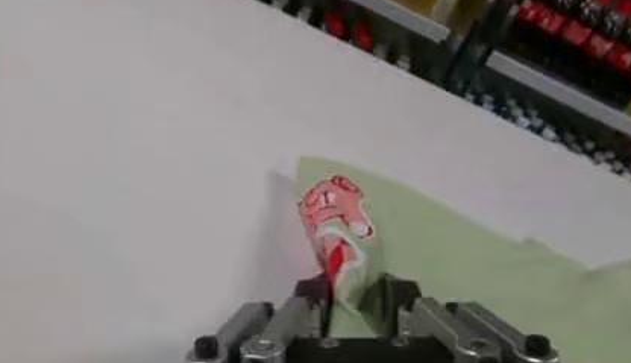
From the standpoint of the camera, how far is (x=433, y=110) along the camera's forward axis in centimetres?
49.5

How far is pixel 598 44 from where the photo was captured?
3.974 ft

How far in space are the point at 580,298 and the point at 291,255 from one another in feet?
0.694

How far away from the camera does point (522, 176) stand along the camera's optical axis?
462 mm

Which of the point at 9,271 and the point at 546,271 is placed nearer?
the point at 9,271

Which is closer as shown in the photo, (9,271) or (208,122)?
(9,271)

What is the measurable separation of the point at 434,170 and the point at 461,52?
0.859 m

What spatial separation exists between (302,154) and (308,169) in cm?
1.7

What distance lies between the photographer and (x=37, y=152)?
0.238m

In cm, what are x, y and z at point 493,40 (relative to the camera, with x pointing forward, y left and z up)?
(112.0, -40.6, 32.0)

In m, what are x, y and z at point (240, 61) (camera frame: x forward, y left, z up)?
(0.400, 0.060, 0.096)

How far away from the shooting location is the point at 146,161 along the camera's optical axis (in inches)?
10.39

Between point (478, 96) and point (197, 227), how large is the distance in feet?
4.374

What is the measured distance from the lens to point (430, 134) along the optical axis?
0.446 meters

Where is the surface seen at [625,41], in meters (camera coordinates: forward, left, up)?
(1.207, -0.768, 0.345)

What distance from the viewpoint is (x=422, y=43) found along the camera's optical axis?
4.652 ft

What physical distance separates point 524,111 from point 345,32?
0.571 m

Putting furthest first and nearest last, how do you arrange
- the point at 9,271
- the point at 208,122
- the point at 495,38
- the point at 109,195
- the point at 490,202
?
the point at 495,38
the point at 490,202
the point at 208,122
the point at 109,195
the point at 9,271

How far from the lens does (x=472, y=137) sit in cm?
48.2

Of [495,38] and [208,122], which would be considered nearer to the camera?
[208,122]

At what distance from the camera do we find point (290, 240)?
0.267 meters

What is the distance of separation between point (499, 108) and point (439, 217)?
117.2 cm

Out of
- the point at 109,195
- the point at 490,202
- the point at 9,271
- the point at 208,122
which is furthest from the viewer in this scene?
the point at 490,202
